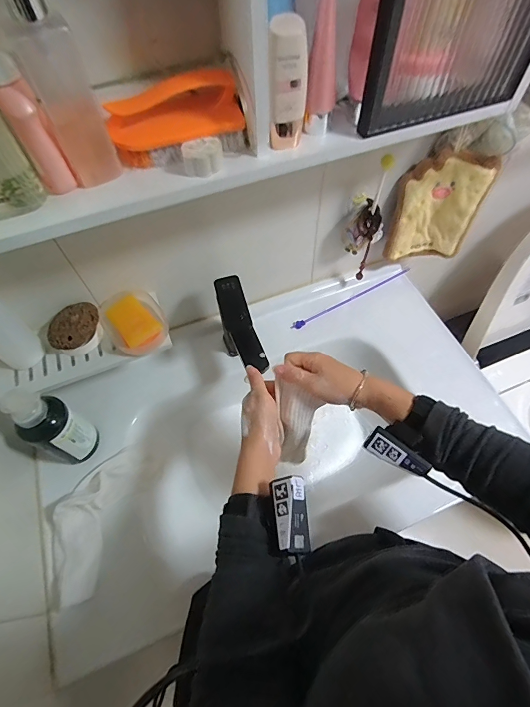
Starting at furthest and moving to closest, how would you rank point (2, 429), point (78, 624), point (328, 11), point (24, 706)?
point (2, 429), point (78, 624), point (24, 706), point (328, 11)

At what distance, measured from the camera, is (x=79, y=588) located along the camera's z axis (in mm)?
519

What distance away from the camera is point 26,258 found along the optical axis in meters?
0.50

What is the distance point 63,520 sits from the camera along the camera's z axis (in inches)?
21.61

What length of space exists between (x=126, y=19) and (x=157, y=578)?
69.4 centimetres

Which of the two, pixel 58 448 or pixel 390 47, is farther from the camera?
pixel 58 448

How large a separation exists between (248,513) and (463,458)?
236mm

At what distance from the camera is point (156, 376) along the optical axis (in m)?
0.72

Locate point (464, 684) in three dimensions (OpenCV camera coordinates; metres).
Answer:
(0.094, 0.156, 0.174)

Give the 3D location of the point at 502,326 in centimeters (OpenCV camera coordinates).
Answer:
(75.3, -8.5, 117.4)

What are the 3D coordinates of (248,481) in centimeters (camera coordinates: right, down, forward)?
(-1.8, 13.9, 40.2)

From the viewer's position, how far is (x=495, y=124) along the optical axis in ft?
1.82

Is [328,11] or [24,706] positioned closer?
[328,11]

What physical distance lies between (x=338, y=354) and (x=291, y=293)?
0.534 ft

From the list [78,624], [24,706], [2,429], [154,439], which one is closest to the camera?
[24,706]

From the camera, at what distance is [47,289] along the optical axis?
553 millimetres

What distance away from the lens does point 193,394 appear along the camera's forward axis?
70.8 cm

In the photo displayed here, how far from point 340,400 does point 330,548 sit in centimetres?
18.7

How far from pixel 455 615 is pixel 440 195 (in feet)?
2.09

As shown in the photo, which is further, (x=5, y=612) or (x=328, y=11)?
(x=5, y=612)

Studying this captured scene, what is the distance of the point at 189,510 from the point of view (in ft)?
2.20

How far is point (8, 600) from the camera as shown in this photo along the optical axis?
18.37 inches

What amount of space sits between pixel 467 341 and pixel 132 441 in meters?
0.86
